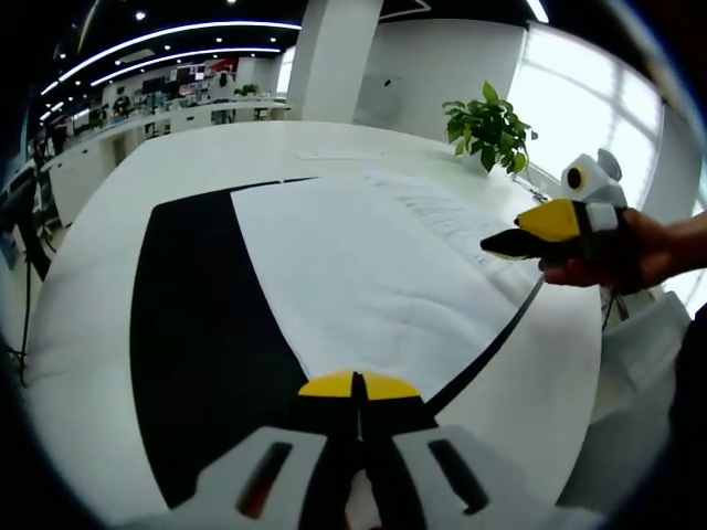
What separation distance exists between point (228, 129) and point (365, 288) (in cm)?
76.4

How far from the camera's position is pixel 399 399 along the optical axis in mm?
83

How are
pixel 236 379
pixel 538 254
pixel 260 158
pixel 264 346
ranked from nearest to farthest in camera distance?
pixel 236 379
pixel 264 346
pixel 538 254
pixel 260 158

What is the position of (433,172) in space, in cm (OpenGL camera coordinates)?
(19.2, 23.1, -52.7)

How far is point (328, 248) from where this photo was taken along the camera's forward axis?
0.203m

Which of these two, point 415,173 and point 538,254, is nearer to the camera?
point 538,254

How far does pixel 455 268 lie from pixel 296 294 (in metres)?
0.148

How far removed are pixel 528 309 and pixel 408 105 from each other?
3.164 metres

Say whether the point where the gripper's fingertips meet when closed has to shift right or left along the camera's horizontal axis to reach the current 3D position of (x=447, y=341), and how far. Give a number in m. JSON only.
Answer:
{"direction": "right", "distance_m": 0.060}

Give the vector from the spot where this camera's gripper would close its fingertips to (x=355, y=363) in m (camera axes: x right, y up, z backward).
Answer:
(-0.004, 0.001, -0.011)

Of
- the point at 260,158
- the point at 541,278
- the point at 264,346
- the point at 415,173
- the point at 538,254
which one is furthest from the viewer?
the point at 415,173

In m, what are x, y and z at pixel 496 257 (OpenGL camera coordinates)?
(0.168, 0.009, -0.244)

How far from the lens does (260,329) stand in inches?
5.26

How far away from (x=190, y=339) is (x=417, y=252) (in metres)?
0.203

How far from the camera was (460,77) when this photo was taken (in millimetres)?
1835

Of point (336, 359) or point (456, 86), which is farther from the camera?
point (456, 86)

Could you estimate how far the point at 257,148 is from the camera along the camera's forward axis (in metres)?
0.432

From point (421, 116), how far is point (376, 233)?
116.88 inches

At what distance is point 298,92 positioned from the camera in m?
2.143

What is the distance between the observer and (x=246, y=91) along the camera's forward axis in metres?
3.711

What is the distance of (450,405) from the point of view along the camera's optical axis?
11.7 centimetres

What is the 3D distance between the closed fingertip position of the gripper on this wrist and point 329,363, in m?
0.021

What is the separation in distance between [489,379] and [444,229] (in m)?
0.185

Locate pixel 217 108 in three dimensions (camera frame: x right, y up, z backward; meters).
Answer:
(-1.264, 1.419, -1.469)

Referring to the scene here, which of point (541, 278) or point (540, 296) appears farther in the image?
point (541, 278)

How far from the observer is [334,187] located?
0.304 metres

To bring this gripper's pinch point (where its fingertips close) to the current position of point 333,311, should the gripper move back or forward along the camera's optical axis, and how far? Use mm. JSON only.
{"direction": "forward", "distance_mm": 38}
